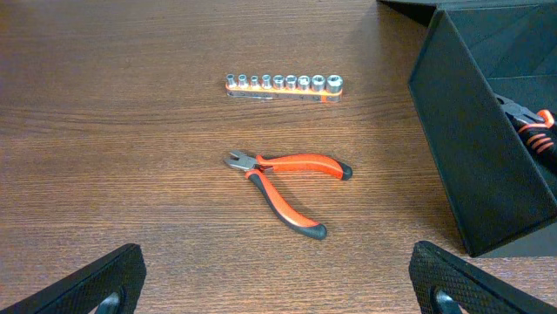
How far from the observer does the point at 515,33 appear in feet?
0.813

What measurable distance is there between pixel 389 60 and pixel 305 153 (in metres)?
0.159

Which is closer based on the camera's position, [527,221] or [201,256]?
[527,221]

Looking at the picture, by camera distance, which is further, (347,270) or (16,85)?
(16,85)

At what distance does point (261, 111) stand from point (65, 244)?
0.206m

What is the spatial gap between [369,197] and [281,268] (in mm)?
91

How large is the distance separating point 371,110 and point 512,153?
0.134m

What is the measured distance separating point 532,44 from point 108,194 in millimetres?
409

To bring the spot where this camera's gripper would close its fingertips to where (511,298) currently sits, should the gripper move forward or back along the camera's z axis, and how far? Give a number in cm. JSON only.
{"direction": "back", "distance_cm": 3.7}

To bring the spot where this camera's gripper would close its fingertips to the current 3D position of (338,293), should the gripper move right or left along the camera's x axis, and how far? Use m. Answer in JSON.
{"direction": "right", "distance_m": 0.042}

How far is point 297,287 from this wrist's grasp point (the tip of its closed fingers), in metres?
0.122

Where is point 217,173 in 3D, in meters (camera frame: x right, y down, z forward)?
(-0.056, 0.014, 0.255)

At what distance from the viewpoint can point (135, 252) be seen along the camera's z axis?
0.091 m

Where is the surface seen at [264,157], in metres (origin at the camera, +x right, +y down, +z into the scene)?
(-0.014, 0.000, 0.261)

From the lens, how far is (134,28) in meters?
0.388

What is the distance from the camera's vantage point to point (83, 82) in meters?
0.334

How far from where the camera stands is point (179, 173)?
258 mm

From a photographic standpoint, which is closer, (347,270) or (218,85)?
(347,270)

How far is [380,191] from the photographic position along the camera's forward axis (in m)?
0.236

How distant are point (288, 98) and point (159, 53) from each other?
0.182m

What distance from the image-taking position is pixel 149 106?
30.5 centimetres

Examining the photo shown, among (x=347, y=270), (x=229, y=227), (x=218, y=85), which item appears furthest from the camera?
(x=218, y=85)

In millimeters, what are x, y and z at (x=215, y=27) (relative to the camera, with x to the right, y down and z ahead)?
(-86, -174, 377)

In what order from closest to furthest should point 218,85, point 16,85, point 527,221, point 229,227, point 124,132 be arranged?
point 527,221, point 229,227, point 124,132, point 218,85, point 16,85

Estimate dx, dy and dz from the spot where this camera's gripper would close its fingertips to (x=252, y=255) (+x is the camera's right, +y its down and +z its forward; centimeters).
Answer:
(-1.9, 4.0, 12.0)

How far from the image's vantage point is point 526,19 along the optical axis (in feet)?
0.782

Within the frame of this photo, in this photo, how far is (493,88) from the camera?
28.4 cm
